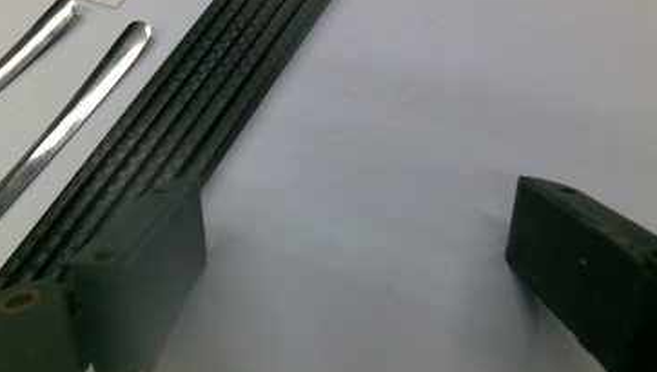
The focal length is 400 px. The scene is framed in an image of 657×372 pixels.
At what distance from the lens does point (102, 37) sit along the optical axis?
0.137 meters

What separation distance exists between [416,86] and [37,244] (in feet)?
0.383

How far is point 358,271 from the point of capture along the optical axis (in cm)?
10.1

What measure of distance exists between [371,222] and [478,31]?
0.084 metres

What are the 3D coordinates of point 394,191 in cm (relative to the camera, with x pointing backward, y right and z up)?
(-11.1, 1.9, -0.1)

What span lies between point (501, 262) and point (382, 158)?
42 mm

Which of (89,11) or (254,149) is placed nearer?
(254,149)

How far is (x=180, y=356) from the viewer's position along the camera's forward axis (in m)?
0.092

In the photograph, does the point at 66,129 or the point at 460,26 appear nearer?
the point at 66,129

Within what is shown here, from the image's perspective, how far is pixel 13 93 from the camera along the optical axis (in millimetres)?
126

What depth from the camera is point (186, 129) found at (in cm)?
11.4

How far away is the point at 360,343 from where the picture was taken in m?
0.094

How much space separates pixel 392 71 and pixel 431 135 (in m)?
0.027

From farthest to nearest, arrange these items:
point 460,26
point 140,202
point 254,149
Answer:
point 460,26, point 254,149, point 140,202

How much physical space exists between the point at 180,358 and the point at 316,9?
0.384ft

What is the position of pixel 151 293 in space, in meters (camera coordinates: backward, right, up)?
(-0.066, -0.030, -0.018)

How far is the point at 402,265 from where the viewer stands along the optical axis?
10.2cm

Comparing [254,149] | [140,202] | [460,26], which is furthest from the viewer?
[460,26]

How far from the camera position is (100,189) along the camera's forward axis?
10.6 cm

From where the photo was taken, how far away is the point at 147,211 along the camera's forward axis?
72 mm

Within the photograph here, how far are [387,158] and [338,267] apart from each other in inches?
1.39

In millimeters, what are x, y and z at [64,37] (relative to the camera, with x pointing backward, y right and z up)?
(-137, -95, 54)

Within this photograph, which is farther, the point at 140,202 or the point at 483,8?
the point at 483,8
